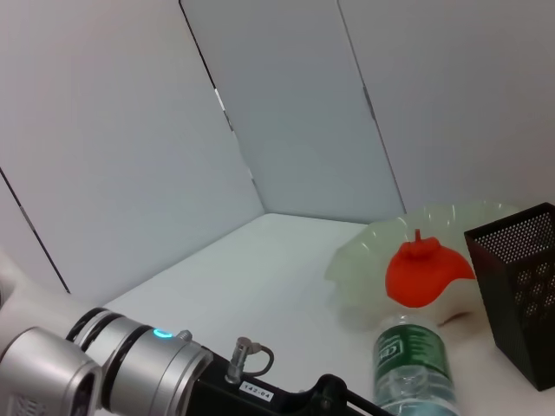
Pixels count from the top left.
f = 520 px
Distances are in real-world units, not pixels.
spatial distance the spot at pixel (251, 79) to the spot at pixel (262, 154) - 0.153 m
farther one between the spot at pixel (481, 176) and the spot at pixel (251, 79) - the spot at pixel (251, 79)
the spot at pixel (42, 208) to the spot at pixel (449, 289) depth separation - 0.418 m
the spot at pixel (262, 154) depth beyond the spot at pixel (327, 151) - 0.165 m
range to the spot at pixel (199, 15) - 0.943 m
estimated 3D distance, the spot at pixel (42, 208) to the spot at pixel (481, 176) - 0.690 m
